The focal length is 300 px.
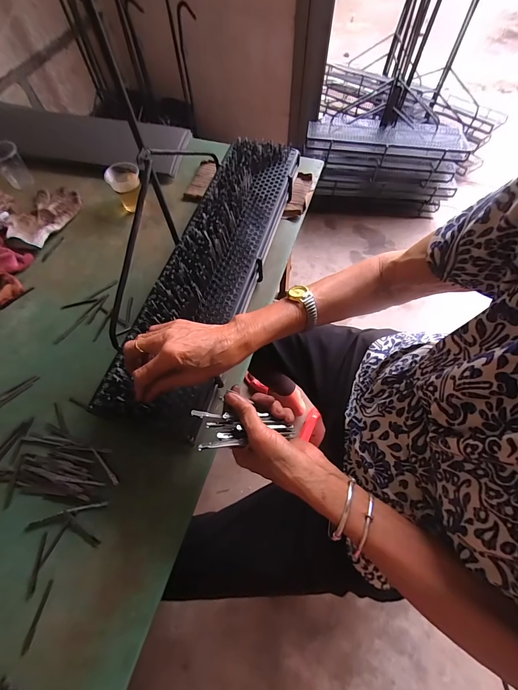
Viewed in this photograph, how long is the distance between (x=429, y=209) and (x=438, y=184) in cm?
13.4

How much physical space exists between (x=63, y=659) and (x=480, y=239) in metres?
0.596

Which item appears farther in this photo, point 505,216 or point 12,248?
point 12,248

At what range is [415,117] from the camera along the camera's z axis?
1.437 metres

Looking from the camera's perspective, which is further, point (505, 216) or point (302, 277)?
point (302, 277)

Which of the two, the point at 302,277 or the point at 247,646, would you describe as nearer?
the point at 247,646

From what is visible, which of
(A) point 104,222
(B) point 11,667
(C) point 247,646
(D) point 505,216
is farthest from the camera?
(C) point 247,646

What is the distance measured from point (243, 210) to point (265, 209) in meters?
0.041

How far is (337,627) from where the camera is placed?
821mm

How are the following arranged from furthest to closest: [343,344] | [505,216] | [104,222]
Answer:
[104,222] → [343,344] → [505,216]

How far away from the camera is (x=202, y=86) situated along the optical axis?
1.462 m

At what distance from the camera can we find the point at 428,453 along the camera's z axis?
32.5 centimetres

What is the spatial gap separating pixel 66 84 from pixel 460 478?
173.6cm

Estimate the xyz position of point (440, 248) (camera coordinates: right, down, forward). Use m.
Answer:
(0.178, -0.094, 0.299)

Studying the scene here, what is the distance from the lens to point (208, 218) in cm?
52.9

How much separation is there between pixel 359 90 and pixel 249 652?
244.7cm

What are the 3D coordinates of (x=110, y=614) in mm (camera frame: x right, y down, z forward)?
(-172, 311, 352)

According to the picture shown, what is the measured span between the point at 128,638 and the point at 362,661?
775mm

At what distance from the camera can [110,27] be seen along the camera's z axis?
4.259ft

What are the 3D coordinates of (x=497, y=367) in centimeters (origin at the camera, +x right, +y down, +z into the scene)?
(17.6, 1.7, 22.5)

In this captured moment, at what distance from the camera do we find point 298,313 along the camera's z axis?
0.375 m

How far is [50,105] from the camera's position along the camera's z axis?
113.0cm

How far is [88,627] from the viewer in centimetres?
34.6
